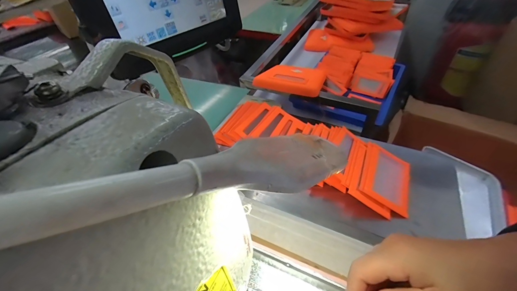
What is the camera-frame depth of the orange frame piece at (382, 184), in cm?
36.0
